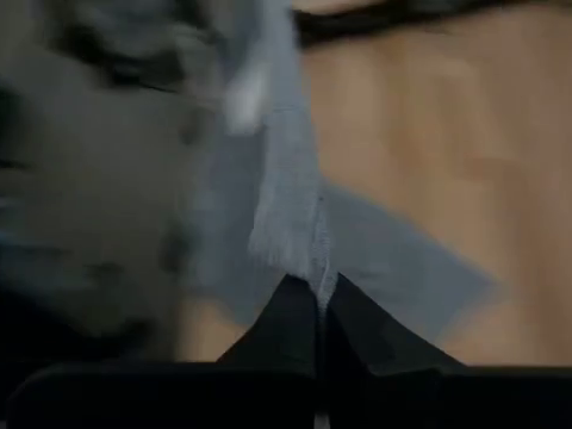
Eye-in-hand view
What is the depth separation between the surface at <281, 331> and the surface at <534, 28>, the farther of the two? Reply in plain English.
I'd say 0.566 m.
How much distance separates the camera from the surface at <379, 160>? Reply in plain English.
It's about 0.603 m away.
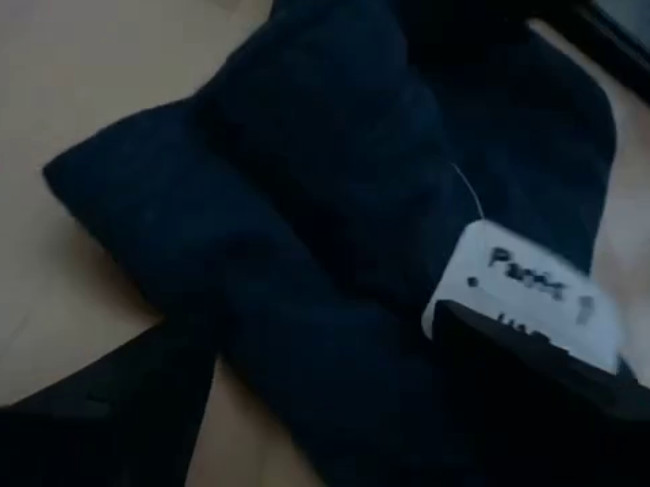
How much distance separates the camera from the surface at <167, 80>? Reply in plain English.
It's about 0.133 m away.
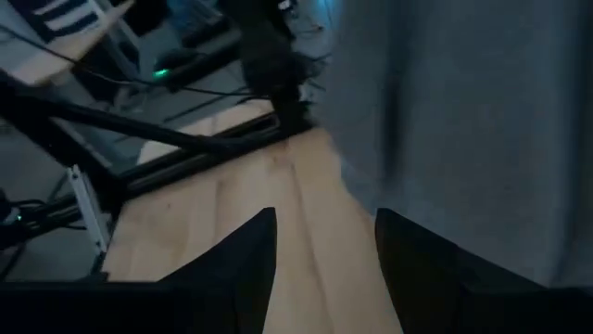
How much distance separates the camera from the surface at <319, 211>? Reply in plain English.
It's about 0.405 m away.
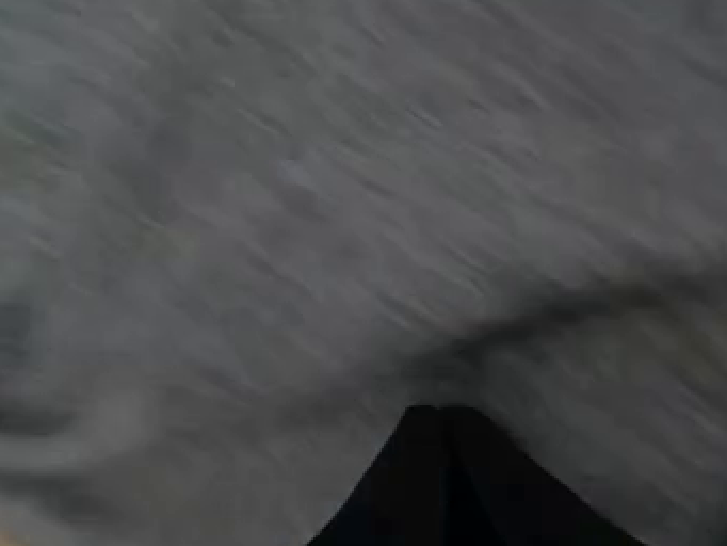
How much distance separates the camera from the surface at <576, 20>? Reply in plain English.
It's about 0.098 m away.
